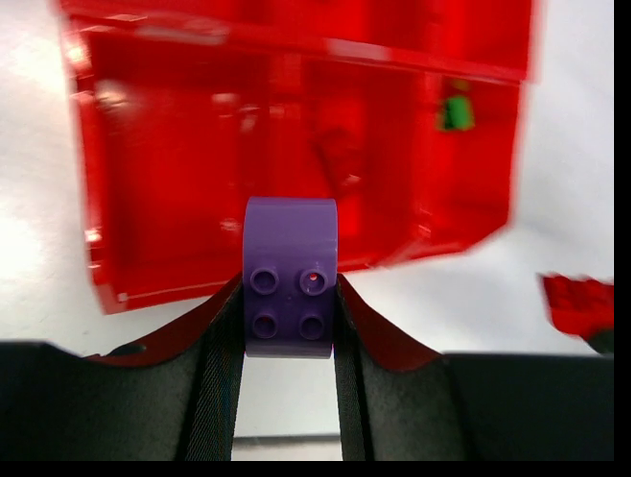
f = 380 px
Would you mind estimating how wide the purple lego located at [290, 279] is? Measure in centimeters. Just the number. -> 3.0
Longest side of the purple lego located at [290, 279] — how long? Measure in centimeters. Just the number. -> 5.3
